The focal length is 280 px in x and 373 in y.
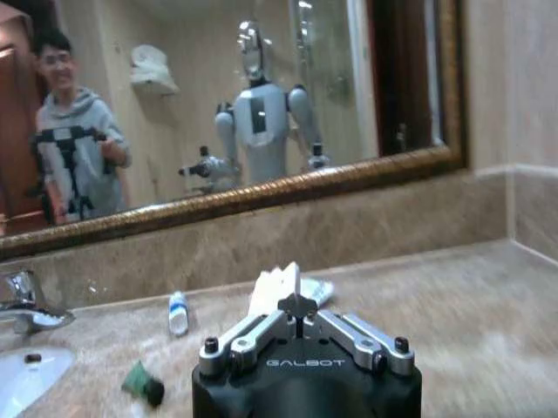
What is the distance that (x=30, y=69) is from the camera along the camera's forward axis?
1.600 meters

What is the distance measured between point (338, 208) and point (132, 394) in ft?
1.549

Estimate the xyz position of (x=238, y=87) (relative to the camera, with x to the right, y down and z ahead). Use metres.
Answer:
(-0.349, -0.790, 2.327)

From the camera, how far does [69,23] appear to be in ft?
5.580

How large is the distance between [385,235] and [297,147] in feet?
2.468

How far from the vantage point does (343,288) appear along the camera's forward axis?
0.579 m

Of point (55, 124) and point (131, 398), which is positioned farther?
point (55, 124)

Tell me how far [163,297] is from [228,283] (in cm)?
17.1

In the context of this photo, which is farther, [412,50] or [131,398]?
[412,50]

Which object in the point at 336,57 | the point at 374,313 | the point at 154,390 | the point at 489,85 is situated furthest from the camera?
the point at 336,57

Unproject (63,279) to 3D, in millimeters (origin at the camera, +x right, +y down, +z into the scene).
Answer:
(-579, 129, 749)

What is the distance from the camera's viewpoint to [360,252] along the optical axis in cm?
65.7

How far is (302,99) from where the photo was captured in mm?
1290

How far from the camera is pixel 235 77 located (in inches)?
90.69

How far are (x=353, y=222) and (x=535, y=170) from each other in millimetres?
348

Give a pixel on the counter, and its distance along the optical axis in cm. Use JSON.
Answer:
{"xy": [453, 331], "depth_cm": 40.4}

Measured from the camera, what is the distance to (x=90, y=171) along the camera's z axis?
1.387m

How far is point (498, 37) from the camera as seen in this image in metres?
0.584
